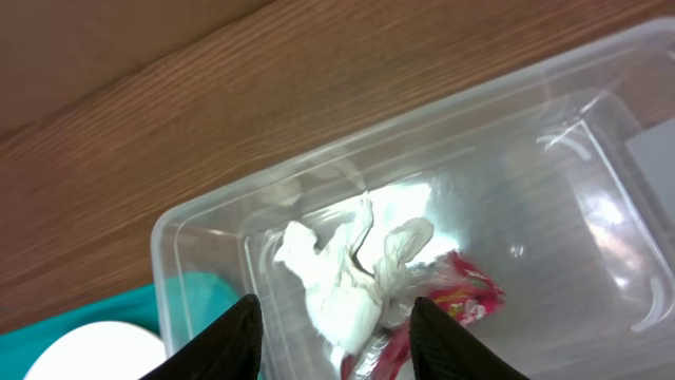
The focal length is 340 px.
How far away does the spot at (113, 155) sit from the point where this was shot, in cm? Approximately 35.3 centimetres
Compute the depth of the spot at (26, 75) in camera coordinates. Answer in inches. Approximately 12.8 inches
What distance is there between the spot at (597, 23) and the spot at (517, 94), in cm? Approximately 15.5 centimetres
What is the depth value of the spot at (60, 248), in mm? Approximately 346 millimetres
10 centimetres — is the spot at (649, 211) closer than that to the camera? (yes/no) No
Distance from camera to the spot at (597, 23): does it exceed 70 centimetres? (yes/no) No
